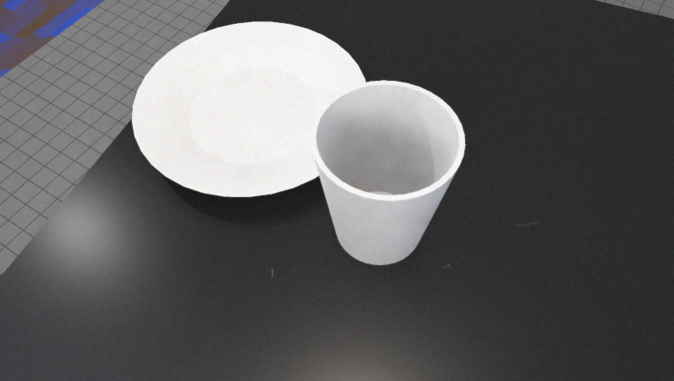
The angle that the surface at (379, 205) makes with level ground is 83°.
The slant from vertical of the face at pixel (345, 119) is 8°.
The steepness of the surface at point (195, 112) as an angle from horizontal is 0°.
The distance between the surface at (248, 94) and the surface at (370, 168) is 5.0 in.
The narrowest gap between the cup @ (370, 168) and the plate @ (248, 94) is 0.6 in.
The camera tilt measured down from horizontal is 56°.
